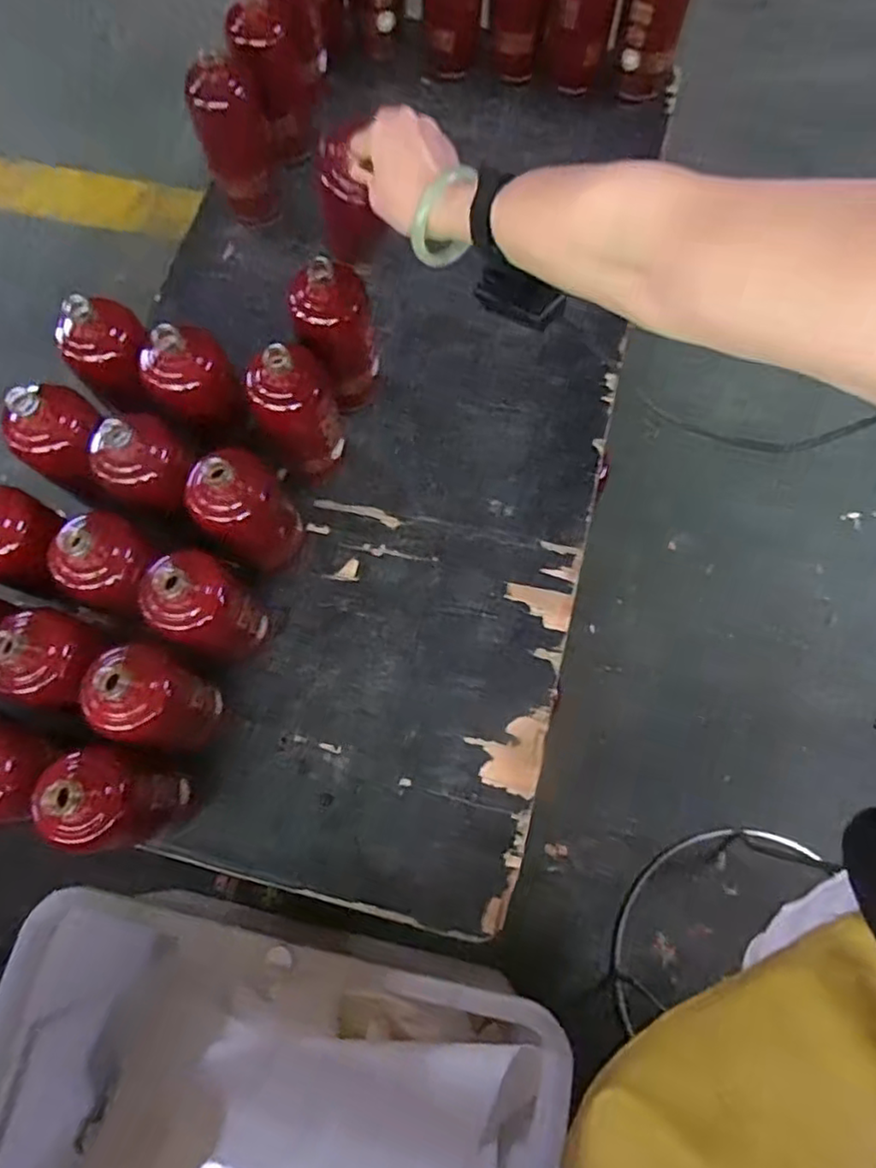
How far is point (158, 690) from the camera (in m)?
0.544
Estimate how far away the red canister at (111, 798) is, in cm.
56.1
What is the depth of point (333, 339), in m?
0.656
